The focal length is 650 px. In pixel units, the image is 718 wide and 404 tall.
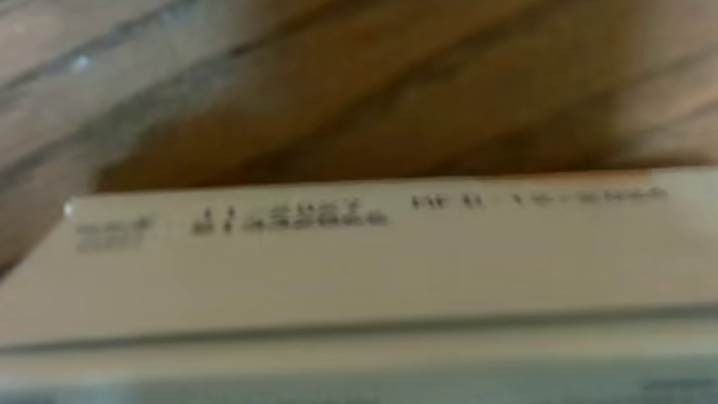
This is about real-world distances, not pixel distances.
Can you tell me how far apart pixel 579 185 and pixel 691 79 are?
20mm

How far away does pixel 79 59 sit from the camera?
7.8cm

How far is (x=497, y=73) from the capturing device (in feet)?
0.255

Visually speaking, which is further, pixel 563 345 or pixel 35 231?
pixel 35 231

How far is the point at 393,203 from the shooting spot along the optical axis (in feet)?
0.237

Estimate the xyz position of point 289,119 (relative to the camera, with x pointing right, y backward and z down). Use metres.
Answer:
(-0.008, -0.080, -0.010)

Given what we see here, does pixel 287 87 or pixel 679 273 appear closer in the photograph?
pixel 679 273

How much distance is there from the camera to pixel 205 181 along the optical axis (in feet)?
0.273

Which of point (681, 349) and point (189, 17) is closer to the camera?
point (681, 349)

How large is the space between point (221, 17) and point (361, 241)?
0.104 feet

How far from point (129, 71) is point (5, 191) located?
0.023 metres

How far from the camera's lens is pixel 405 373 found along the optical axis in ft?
0.153

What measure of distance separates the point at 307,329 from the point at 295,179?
3.5 cm

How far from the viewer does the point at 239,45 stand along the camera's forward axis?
0.077m

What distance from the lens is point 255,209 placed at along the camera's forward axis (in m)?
0.072

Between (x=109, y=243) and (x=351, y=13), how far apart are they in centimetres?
3.6

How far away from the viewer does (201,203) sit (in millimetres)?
75

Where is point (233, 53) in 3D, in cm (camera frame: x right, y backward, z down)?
(-1.5, -7.7, -1.7)

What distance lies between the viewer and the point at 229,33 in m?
0.076

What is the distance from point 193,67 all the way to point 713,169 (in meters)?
0.065

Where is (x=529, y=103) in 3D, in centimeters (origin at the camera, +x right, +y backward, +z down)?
(2.1, -7.9, -1.2)
